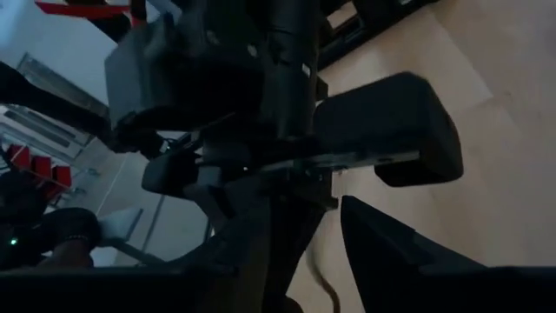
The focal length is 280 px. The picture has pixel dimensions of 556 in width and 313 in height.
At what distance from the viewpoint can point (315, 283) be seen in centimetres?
29.5

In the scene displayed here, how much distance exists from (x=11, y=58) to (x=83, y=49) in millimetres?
807

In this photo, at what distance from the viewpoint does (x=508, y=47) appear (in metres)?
0.296

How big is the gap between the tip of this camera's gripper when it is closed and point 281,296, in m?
0.061

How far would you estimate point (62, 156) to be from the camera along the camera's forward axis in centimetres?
398.9

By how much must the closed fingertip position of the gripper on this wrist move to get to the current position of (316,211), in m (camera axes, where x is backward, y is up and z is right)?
(-0.041, -0.010, 0.009)

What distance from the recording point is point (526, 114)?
250 mm

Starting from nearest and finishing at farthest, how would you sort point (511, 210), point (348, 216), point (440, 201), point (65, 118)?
point (348, 216), point (511, 210), point (440, 201), point (65, 118)

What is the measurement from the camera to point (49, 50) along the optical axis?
143.57 inches

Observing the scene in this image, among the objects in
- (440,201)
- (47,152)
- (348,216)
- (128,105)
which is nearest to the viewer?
(348,216)

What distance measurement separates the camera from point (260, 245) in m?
0.077

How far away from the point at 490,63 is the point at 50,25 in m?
4.785

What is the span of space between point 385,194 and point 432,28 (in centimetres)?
25.6

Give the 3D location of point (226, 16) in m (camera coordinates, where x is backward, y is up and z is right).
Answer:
(-0.123, 0.062, -0.024)

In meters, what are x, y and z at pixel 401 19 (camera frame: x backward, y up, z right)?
(-0.442, 0.218, 0.191)

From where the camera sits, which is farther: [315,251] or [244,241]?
[315,251]

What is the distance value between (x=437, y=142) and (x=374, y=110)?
0.078 feet

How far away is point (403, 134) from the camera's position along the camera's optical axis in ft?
0.273

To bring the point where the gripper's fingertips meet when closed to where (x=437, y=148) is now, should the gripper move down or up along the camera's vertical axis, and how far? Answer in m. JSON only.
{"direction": "up", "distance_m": 0.022}

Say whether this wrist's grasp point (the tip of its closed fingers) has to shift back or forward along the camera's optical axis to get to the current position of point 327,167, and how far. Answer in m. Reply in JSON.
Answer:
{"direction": "forward", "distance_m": 0.022}

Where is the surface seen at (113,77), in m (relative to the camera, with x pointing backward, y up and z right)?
(-0.124, 0.035, -0.074)

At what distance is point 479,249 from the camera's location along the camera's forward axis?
21.9 centimetres

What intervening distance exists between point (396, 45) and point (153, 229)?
238.7 cm

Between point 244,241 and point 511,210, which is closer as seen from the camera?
point 244,241

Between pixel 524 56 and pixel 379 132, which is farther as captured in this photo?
pixel 524 56

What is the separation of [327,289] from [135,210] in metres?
0.608

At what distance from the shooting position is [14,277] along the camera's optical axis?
1.36 inches
